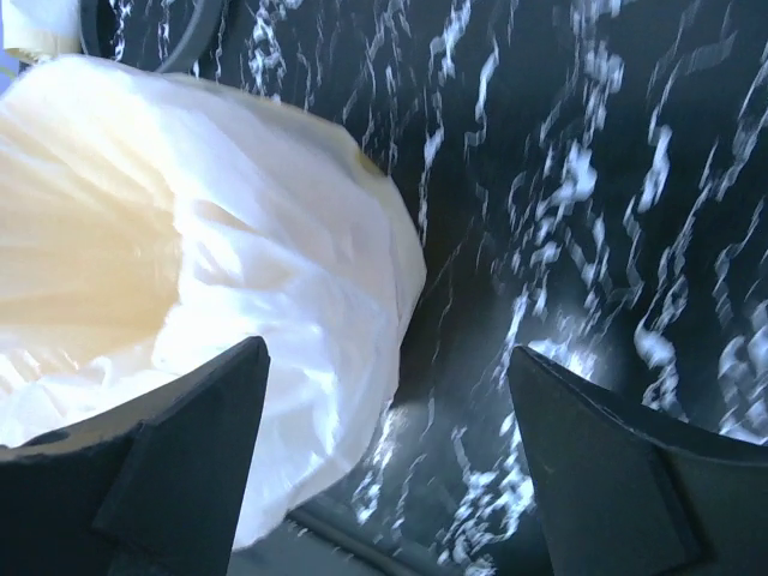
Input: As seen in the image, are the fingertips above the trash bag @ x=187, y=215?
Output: No.
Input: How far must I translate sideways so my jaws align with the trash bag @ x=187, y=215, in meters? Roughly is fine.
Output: Approximately 0.08 meters to the left.
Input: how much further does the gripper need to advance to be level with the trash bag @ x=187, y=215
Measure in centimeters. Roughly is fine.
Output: 7 centimeters from the fingertips.
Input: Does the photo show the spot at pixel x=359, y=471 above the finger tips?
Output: No.
